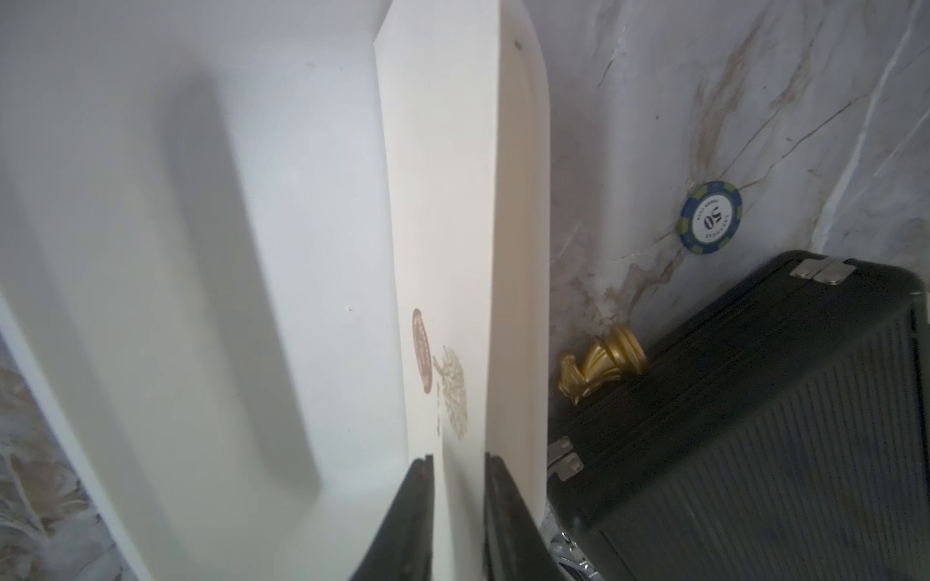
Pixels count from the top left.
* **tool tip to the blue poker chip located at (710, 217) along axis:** 12.8 cm
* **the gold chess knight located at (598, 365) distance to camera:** 19.1 cm
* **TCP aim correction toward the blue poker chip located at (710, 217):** 14.7 cm right, 3.7 cm up
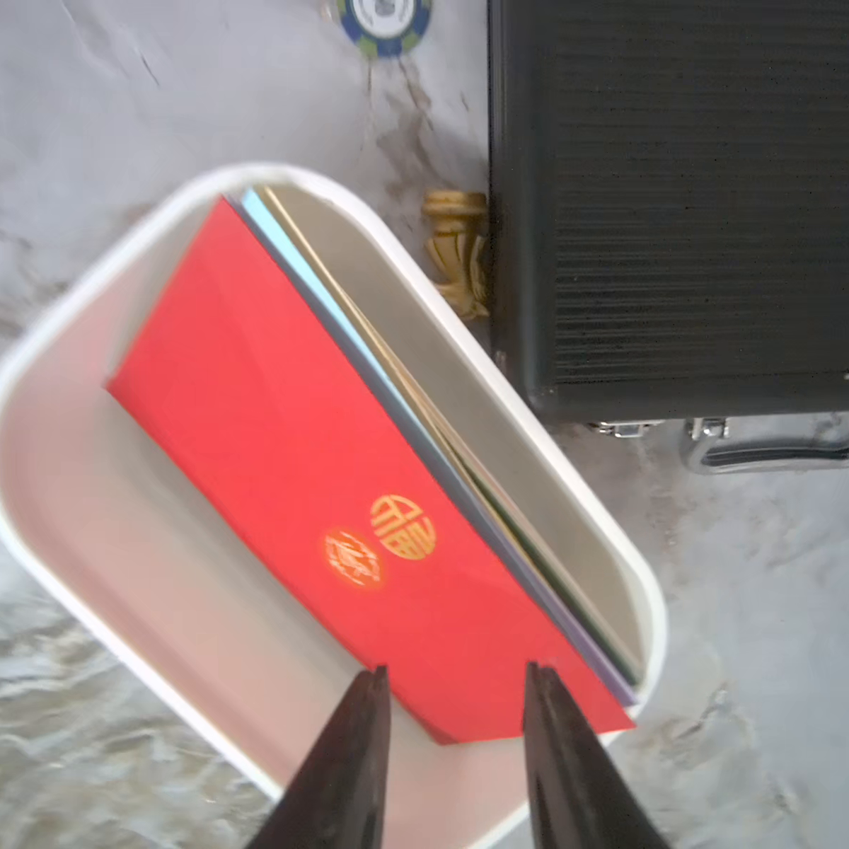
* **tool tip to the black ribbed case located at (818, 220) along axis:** 12.1 cm
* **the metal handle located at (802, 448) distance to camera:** 25.0 cm
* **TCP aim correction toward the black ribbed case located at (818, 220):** 12.8 cm right, 7.2 cm up
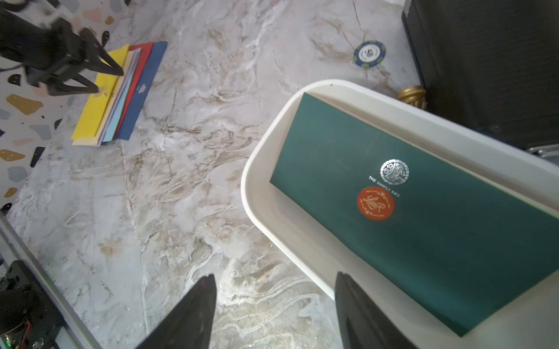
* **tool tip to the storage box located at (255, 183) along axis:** 13.0 cm
